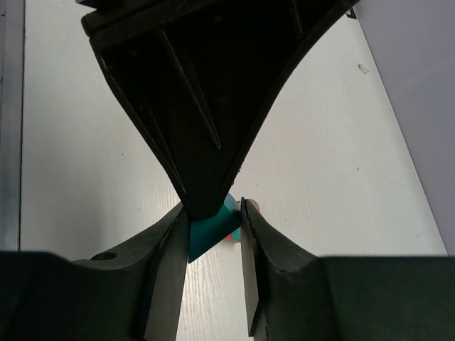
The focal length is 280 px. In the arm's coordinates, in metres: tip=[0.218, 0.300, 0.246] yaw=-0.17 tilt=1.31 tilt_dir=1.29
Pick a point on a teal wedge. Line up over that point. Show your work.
Teal wedge: pixel (208, 236)
Going straight down, the gripper lands at: (215, 205)
Error right in the picture ≈ -0.006 m
Error up in the picture ≈ -0.018 m
Picture right, in the arm's axes = (cos(yaw), sin(yaw)) = (cos(-0.17), sin(-0.17)) = (0.986, -0.169)
Picture up, in the arm's axes = (-sin(yaw), cos(yaw)) = (0.169, 0.986)
Move = error right × picture right + error up × picture up = -0.006 × (0.986, -0.169) + (-0.018) × (0.169, 0.986) = (-0.009, -0.017) m
New position = tip + move = (0.218, 0.300) + (-0.009, -0.017) = (0.209, 0.283) m
Length of the move = √((-0.009)² + (-0.017)²) = 0.019 m
Already lined up (within 0.02 m)? 0.019 < 0.02, so yes
